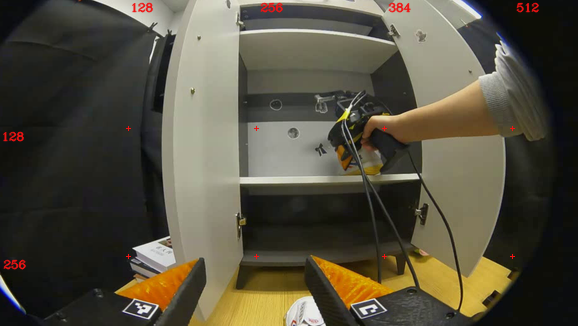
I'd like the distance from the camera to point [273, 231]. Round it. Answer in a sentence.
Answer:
The depth of point [273, 231] is 22in.
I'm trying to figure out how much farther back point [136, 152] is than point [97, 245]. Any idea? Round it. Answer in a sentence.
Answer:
The extra depth of point [136, 152] over point [97, 245] is 10in.
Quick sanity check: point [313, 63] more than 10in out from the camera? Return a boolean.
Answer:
True
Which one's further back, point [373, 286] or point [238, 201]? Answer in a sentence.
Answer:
Between point [373, 286] and point [238, 201], the greater distance from the camera belongs to point [238, 201].
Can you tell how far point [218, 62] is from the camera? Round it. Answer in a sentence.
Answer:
Along the camera's viewing axis, point [218, 62] is 11in out.
